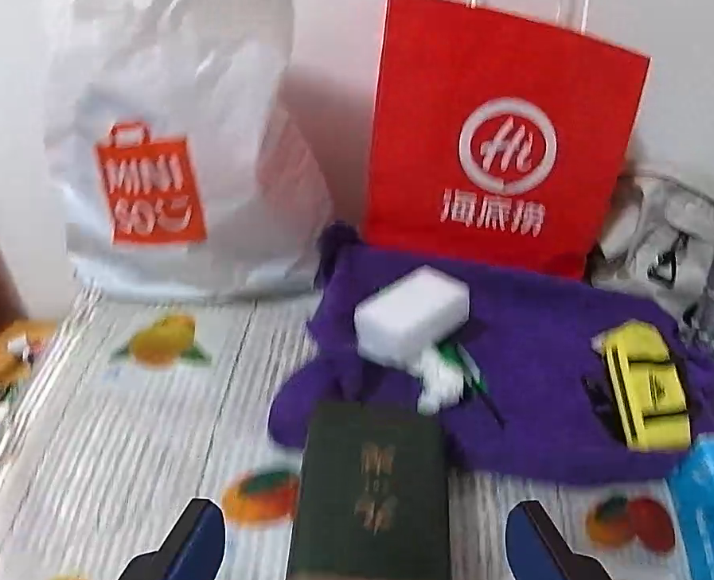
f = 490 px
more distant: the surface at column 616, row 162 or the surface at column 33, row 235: the surface at column 33, row 235
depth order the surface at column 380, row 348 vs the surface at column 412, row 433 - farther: the surface at column 380, row 348
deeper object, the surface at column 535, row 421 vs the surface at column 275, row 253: the surface at column 275, row 253
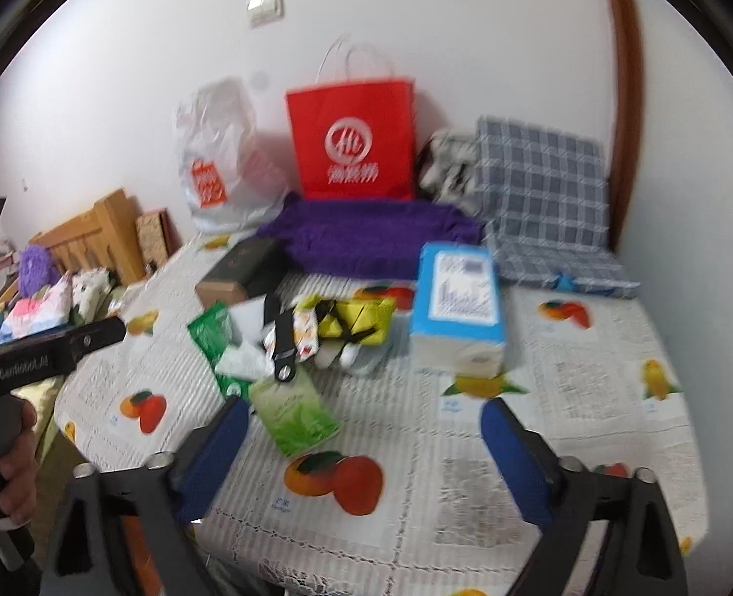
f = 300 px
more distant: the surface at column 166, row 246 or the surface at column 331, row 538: the surface at column 166, row 246
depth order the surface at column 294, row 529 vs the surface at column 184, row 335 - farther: the surface at column 184, row 335
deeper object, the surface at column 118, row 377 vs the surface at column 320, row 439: the surface at column 118, row 377
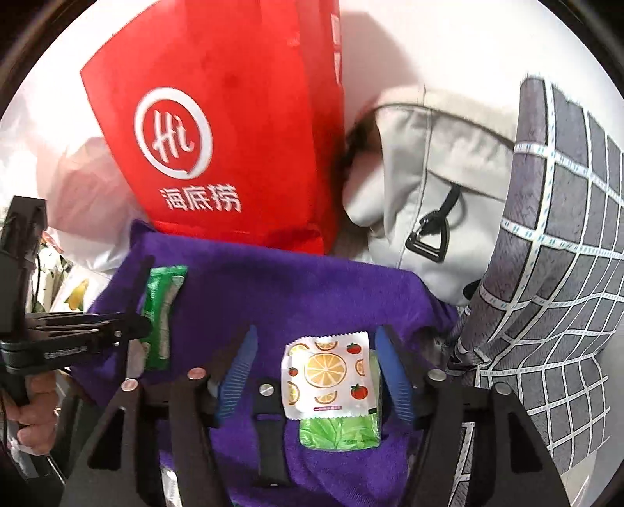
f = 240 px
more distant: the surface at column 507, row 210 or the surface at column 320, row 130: the surface at column 320, row 130
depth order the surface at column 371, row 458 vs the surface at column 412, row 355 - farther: the surface at column 371, row 458
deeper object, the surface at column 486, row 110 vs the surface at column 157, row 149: the surface at column 157, row 149
